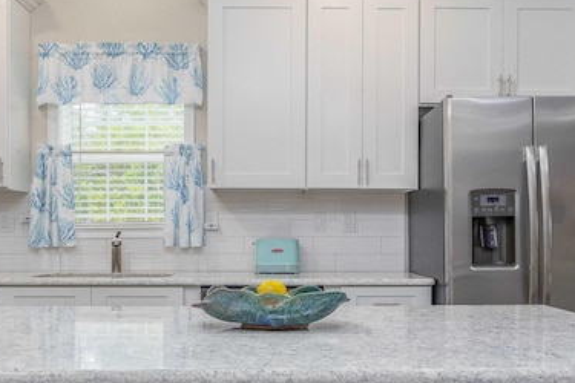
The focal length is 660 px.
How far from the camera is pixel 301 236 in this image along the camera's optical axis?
385cm

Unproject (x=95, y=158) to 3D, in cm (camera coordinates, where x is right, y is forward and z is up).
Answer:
(-112, 386, 19)

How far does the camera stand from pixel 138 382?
3.24ft

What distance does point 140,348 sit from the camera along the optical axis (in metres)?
1.19

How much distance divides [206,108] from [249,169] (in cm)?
58

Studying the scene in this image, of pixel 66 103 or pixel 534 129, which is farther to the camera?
pixel 66 103

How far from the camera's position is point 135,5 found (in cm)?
391

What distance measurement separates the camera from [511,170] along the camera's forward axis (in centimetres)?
314

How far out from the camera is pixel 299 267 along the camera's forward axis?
3.76 metres

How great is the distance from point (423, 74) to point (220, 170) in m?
1.19

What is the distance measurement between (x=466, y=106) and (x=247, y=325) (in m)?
2.07

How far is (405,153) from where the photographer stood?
356 centimetres

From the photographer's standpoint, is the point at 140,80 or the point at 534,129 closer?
the point at 534,129

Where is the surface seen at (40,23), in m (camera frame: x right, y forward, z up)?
(-1.43, 3.87, 0.97)

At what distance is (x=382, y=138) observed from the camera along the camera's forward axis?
11.7ft

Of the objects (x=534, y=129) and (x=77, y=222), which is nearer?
(x=534, y=129)

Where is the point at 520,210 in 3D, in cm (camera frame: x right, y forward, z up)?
(109, 312, -9)

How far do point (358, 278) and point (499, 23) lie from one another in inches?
60.9

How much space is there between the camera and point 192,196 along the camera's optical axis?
12.3 ft

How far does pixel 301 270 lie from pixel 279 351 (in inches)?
105

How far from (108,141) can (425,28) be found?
6.16 ft
